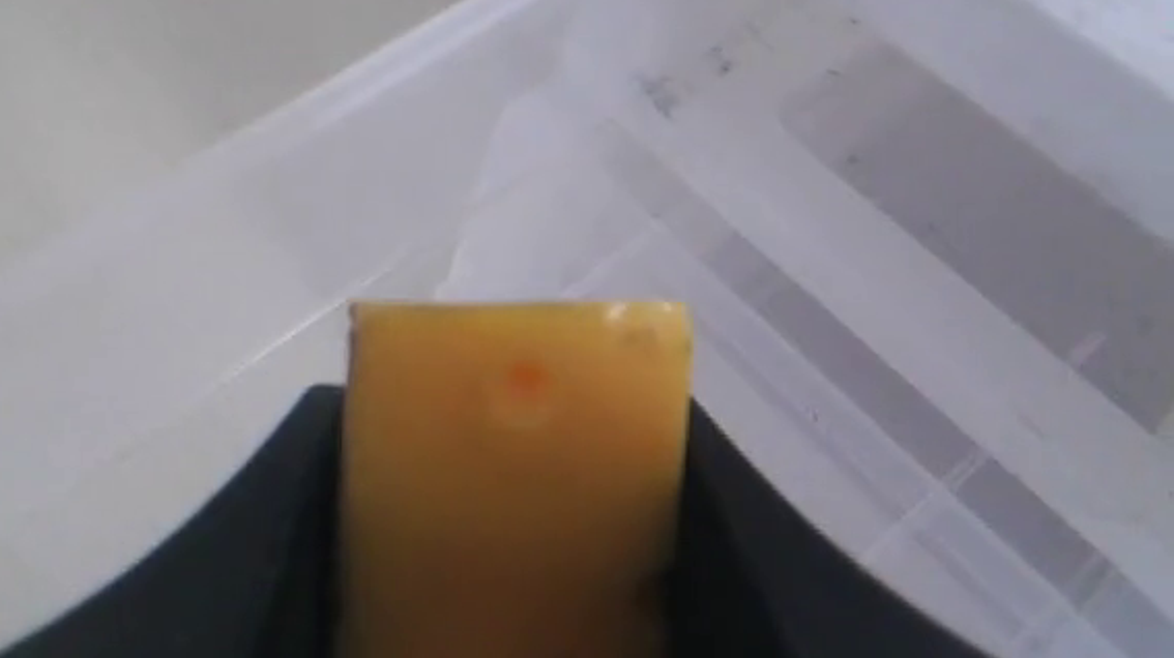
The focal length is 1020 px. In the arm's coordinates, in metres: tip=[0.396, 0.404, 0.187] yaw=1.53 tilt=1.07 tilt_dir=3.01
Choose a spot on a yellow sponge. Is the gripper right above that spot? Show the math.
Yellow sponge: pixel (516, 505)
Going straight down, the gripper lands at: (504, 464)
Offset right in the picture ≈ -0.001 m
Offset up in the picture ≈ -0.012 m
Picture right, in the arm's axes = (cos(yaw), sin(yaw)) = (cos(1.53), sin(1.53)) = (0.041, 0.999)
Picture up, in the arm's axes = (-sin(yaw), cos(yaw)) = (-0.999, 0.041)
Move = offset right × picture right + offset up × picture up = -0.001 × (0.041, 0.999) + (-0.012) × (-0.999, 0.041) = (0.012, -0.001) m
Goal = tip + move = (0.396, 0.404) + (0.012, -0.001) = (0.408, 0.403) m
Length of the move = √(0.012² + (-0.001)²) = 0.012 m
Lined up (within 0.02 m)? 0.012 < 0.02, so yes
